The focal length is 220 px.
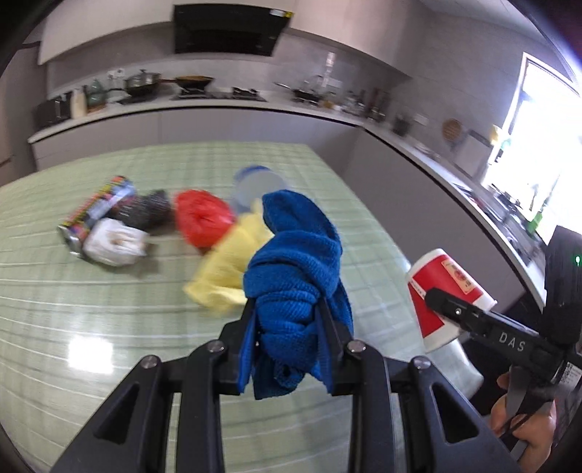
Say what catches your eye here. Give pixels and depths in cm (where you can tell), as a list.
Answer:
- bunched blue cloth [295, 262]: 10.8 cm
- blue-lidded plastic bottle [255, 186]: 28.0 cm
- bright window [538, 138]
- green checked table [109, 309]: 17.2 cm
- red plastic bag [202, 218]: 23.6 cm
- colourful wrapper [98, 207]: 20.7 cm

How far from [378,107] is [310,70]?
0.828 m

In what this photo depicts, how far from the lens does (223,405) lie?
0.472 feet

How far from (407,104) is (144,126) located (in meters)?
2.334

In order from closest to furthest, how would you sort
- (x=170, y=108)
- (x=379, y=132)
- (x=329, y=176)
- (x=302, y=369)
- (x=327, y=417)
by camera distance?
(x=302, y=369), (x=327, y=417), (x=329, y=176), (x=170, y=108), (x=379, y=132)

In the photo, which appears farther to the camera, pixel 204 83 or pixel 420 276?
pixel 204 83

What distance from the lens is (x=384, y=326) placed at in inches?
9.00

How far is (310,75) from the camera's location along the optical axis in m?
1.633

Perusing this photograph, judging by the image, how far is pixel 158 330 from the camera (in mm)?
176

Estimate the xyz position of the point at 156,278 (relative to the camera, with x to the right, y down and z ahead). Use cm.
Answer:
(-14.0, 3.2, 21.4)

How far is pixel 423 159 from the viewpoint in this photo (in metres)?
1.210

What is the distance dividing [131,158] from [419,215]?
151.5cm

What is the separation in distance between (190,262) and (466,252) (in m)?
1.338

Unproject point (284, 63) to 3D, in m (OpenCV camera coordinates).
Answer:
(0.003, -1.667, 1.499)

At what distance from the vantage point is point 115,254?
0.636 ft

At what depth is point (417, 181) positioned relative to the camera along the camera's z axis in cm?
122.9

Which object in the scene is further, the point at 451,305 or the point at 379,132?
the point at 379,132

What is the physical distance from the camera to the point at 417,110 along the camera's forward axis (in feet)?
5.055
